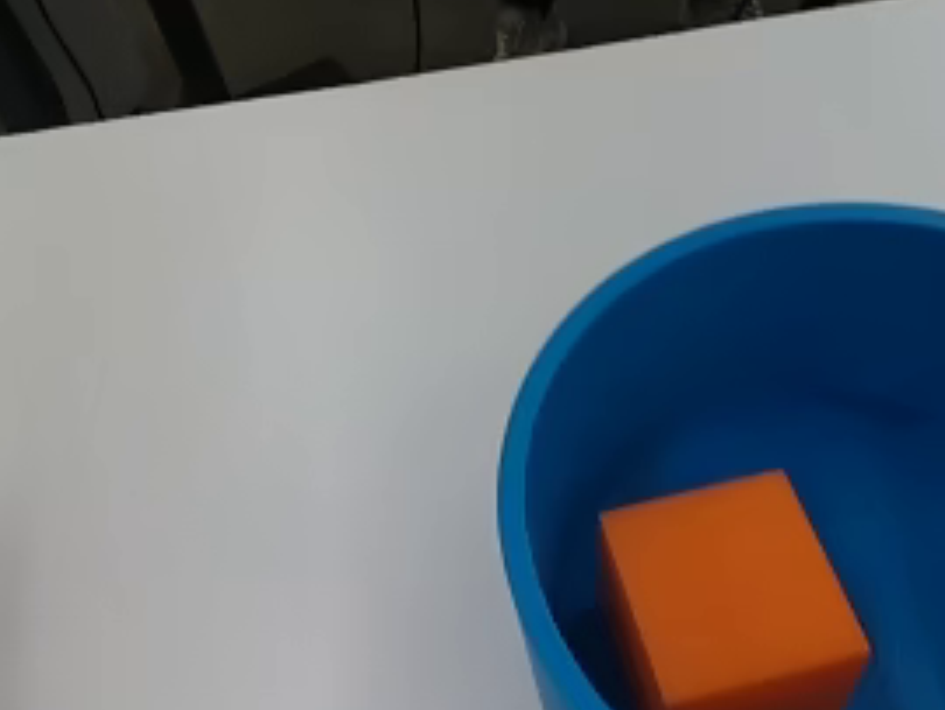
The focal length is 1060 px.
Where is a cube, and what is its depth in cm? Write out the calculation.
Pixel: (733, 603)
Edge pixels: (626, 646), (839, 588)
Size in the image = √((839 − 626)² + (646 − 588)²) = 221 px
Real size ≈ 5.5 cm
Distance from the camera = focal length × real size ÷ size in the image = 1060 × 5.5 ÷ 221 = 26.4 cm
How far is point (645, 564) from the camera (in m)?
0.273
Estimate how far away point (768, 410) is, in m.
0.331
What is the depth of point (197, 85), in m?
1.779
